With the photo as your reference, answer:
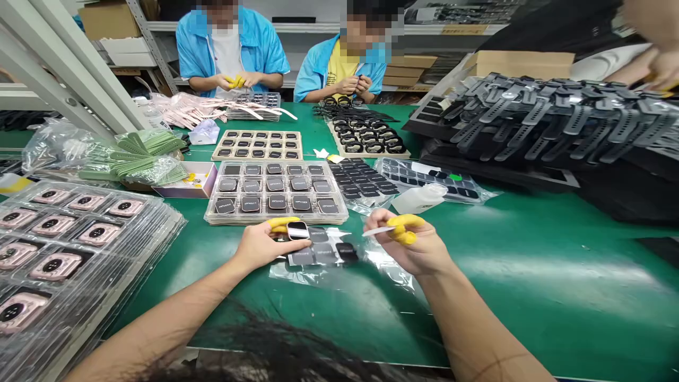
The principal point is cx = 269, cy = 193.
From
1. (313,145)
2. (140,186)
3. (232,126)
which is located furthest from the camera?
(232,126)

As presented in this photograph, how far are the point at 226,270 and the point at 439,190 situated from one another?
0.46 m

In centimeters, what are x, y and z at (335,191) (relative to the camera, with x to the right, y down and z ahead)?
(15.5, -0.7, 39.6)

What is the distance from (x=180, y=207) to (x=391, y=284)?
19.20 inches

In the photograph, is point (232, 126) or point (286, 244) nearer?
point (286, 244)

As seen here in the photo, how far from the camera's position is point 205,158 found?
565 millimetres

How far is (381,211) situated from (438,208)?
12.37 inches

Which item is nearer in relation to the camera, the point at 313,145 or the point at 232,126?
the point at 313,145

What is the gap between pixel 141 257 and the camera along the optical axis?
0.932 feet

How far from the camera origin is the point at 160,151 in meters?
0.44

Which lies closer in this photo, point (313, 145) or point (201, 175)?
point (201, 175)

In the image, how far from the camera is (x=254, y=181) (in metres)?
0.42

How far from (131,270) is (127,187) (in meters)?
0.32

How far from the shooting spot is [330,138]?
650mm

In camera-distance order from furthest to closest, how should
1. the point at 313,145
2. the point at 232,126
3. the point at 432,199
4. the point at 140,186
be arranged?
the point at 232,126 > the point at 313,145 > the point at 140,186 > the point at 432,199

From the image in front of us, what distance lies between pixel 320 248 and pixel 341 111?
0.84 meters

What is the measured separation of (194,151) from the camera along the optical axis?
1.928 feet

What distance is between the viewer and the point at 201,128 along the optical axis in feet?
1.93

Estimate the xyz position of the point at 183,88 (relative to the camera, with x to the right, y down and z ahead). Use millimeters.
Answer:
(-892, -1449, 1749)

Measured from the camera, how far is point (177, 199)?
422 mm

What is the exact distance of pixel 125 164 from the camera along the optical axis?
0.36 meters

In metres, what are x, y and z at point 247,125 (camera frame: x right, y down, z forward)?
(-0.094, -0.399, 0.741)

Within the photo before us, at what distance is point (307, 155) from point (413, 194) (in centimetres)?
32.3
